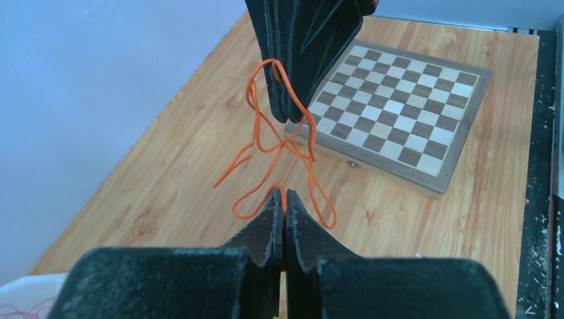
Tell which is farther away: the spot at pixel (195, 108) or the spot at pixel (284, 24). spot at pixel (195, 108)
Tell which is farther away: the spot at pixel (306, 54) or the spot at pixel (485, 214). spot at pixel (485, 214)
Tell which is farther away: the spot at pixel (197, 29) or the spot at pixel (99, 111). spot at pixel (197, 29)
